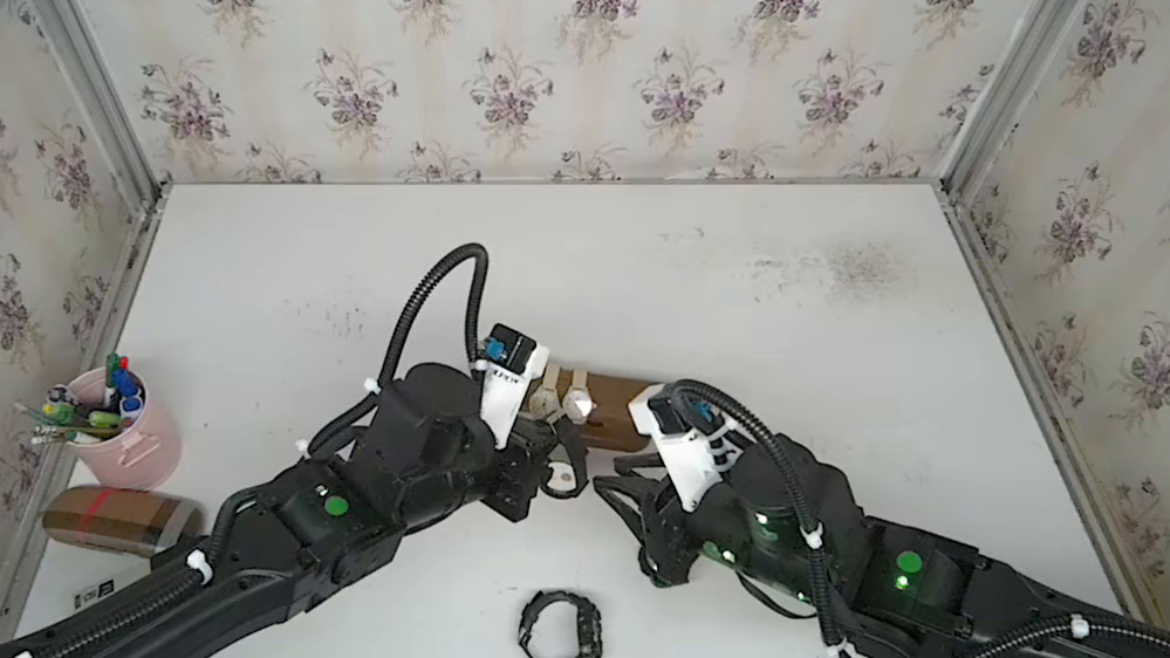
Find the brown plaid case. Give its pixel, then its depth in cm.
(108, 520), 87.1 cm
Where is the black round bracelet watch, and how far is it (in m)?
(590, 622), 0.798 m
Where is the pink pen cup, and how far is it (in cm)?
(125, 439), 84.7 cm
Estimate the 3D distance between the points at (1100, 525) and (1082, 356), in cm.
19.6
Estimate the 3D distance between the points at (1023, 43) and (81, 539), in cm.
122.7
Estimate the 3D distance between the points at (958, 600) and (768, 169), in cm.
81.0
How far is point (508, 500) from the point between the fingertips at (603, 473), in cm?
9.6
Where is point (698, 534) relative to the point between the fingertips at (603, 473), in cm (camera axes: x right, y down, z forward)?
6.2, 2.3, -9.4
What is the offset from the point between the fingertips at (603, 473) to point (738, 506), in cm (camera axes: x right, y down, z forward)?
9.1, 0.0, -10.0
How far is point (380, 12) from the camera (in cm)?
105.2
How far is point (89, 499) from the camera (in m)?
0.89
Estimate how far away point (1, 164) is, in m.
0.94
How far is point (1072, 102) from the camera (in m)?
1.03
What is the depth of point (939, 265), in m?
1.15
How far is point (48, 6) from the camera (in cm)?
98.7
